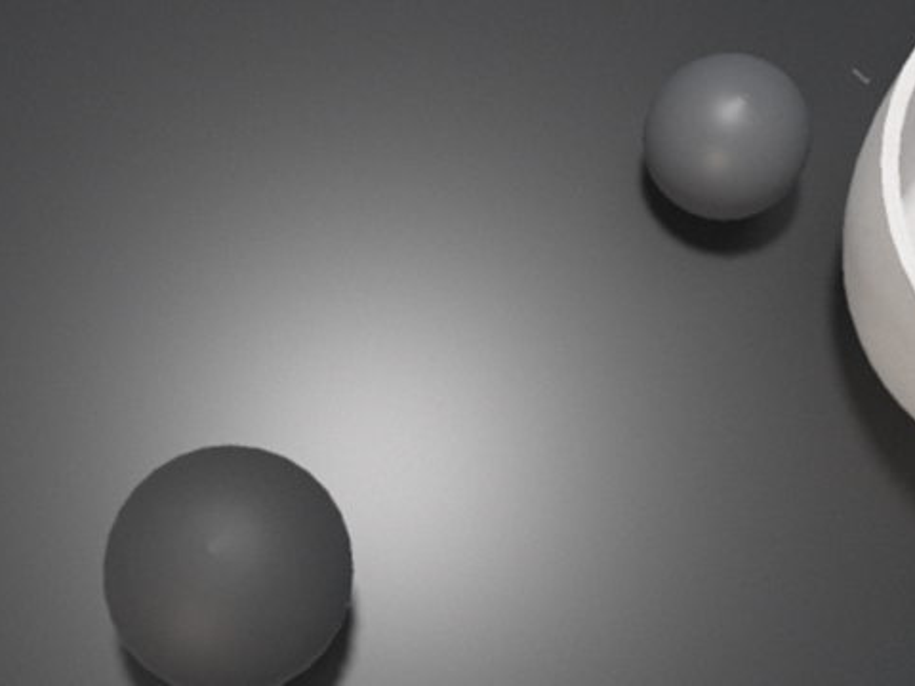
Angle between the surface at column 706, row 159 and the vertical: 41 deg
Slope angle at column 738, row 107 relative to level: 9 deg
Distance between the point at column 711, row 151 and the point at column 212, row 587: 16.1 centimetres
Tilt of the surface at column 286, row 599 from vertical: 51 deg
